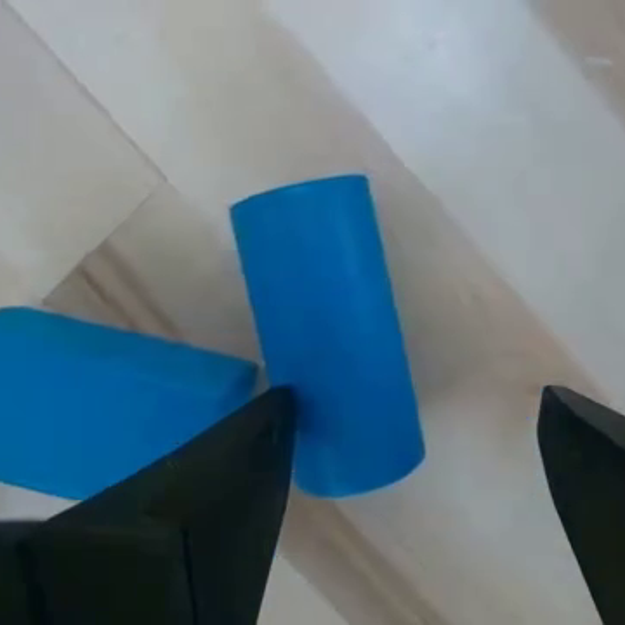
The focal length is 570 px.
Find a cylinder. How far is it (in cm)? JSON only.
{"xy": [325, 328], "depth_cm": 10.9}
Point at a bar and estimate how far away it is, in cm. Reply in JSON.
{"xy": [63, 408], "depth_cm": 11.1}
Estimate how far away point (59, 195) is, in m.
0.133
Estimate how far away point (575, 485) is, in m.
0.090
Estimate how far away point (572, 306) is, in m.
0.135
